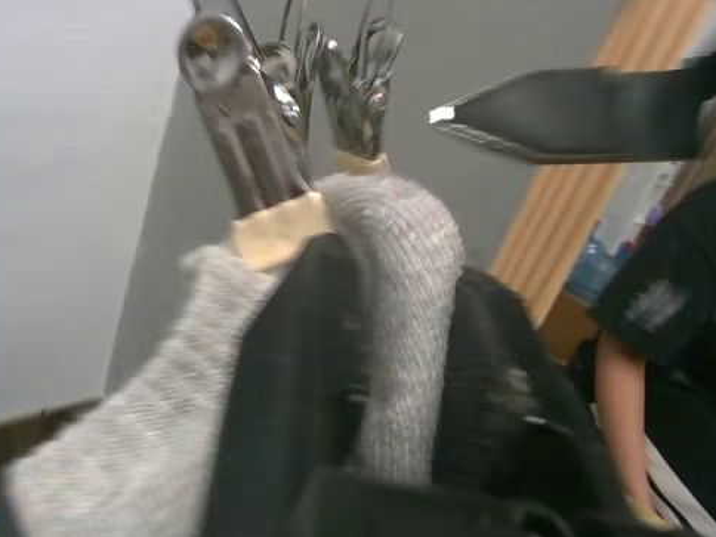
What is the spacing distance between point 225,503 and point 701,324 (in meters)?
0.957

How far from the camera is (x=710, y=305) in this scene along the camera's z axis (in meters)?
0.858

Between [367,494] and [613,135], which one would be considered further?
[613,135]

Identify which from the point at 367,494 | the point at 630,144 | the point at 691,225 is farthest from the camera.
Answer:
the point at 691,225

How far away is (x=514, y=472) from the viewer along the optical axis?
68mm

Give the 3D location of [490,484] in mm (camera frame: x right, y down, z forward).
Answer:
(15, 25, 70)

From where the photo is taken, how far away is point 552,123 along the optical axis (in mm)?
150

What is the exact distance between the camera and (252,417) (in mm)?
64

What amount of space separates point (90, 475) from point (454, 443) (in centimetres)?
5.6

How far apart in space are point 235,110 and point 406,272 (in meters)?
0.049

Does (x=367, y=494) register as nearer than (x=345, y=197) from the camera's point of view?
Yes

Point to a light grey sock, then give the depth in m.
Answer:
(406, 267), 0.081 m

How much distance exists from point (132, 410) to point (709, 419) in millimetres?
996

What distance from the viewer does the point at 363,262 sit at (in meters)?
0.086

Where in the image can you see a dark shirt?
(709,338)

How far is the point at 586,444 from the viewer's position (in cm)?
6.4

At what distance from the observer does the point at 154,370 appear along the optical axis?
9.8 cm

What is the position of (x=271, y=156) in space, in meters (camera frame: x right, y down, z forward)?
(-0.016, -0.021, 0.106)

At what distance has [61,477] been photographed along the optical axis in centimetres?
9.0
